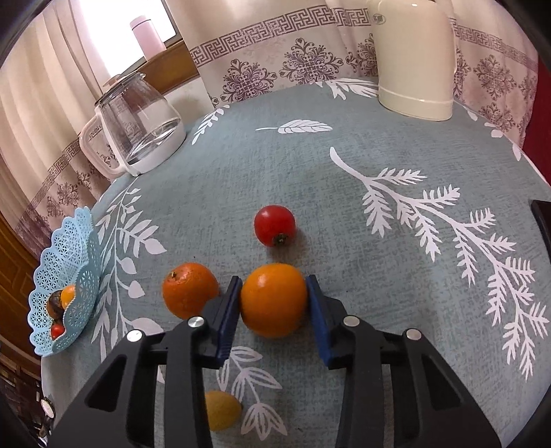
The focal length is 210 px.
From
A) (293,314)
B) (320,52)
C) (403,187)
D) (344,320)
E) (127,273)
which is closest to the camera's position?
(344,320)

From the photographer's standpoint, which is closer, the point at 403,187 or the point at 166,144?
the point at 403,187

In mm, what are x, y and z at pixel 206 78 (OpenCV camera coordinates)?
(-152, -334, 375)

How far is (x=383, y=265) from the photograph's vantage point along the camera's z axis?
0.118 meters

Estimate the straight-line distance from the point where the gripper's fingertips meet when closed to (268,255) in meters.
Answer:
0.028

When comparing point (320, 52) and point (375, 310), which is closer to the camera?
point (375, 310)

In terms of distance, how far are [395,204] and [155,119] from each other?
0.430 m

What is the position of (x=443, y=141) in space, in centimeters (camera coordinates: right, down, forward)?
(19.3, -9.8, 16.9)

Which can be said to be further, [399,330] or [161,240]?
[161,240]

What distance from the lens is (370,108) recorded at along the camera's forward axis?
25.1 cm

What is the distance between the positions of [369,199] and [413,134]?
12.6 cm

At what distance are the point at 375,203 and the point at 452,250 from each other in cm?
6.9

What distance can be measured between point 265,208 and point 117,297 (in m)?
0.181

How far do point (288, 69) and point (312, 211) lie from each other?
0.419 meters

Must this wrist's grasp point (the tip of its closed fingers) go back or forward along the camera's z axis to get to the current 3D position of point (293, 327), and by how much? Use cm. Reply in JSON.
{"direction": "back", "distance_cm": 2.7}

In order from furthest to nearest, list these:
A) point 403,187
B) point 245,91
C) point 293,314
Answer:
point 245,91, point 403,187, point 293,314

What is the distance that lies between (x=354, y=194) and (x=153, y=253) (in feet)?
0.646

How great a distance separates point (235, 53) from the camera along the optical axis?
1.172 feet

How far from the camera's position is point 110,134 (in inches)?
10.76

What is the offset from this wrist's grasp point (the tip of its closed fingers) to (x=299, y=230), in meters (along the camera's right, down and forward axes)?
(0.017, -0.034, 0.026)

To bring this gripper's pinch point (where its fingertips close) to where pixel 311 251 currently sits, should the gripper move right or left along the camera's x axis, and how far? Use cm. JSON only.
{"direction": "right", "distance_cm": 2.4}

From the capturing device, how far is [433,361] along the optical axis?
47mm

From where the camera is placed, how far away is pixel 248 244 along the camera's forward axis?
0.534 ft

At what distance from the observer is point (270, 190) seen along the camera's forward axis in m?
0.192

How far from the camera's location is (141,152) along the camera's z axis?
0.331 metres

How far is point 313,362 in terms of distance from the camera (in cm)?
9.7

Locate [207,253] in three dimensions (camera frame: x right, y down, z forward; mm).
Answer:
(-55, 22, 169)
